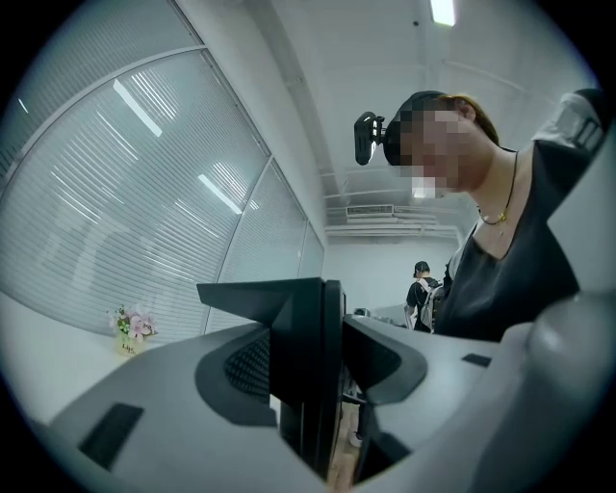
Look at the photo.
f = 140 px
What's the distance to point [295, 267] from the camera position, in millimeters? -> 1694 mm
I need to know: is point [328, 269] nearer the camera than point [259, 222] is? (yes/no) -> no
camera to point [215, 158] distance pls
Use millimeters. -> 708 mm
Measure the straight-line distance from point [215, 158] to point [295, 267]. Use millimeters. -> 1313 mm
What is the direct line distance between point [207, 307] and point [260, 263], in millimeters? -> 521 mm
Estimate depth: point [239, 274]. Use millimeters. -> 913 mm
